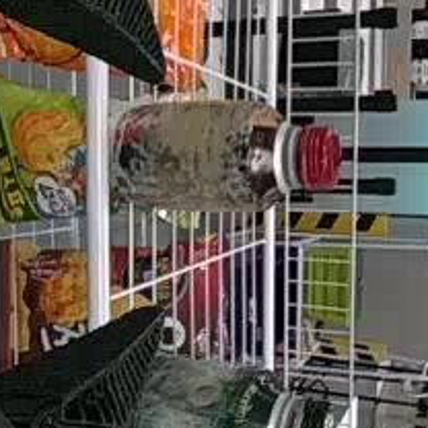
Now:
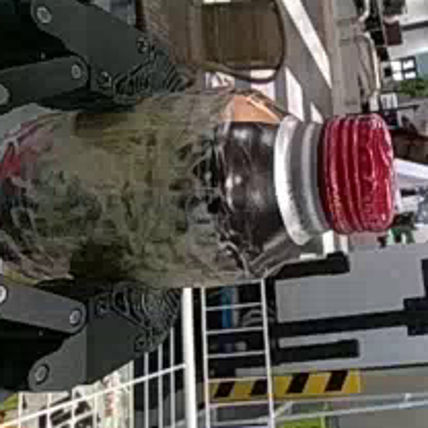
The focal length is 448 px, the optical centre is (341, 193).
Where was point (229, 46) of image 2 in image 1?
out of view
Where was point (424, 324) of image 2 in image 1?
out of view
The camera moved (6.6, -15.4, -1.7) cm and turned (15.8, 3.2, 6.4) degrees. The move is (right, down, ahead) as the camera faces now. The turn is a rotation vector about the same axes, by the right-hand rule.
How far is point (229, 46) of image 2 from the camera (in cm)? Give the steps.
In image 1: out of view, so can't triangulate
Depth ~ 180.7 cm
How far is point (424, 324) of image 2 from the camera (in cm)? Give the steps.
In image 1: out of view, so can't triangulate
Depth ~ 132.9 cm
